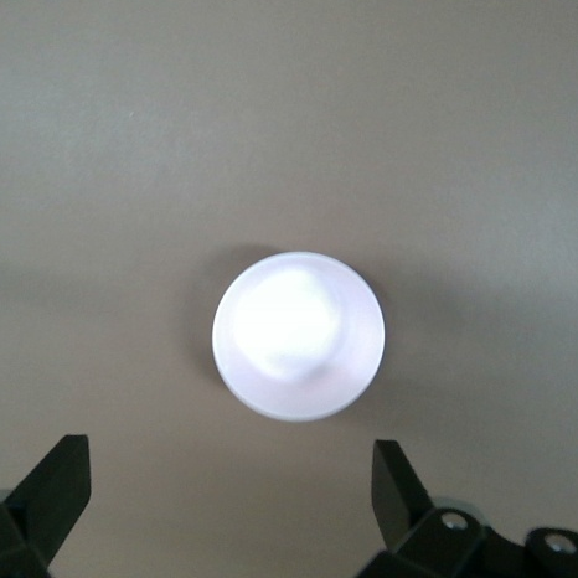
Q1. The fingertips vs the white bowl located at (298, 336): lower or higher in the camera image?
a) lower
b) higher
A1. a) lower

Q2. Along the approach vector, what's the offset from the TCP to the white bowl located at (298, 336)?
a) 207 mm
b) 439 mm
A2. a) 207 mm

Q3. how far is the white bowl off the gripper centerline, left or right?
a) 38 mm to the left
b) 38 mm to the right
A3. b) 38 mm to the right

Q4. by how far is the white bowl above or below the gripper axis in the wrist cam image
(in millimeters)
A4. 5 mm up

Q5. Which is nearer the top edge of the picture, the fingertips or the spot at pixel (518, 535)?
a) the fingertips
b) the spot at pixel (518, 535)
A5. a) the fingertips

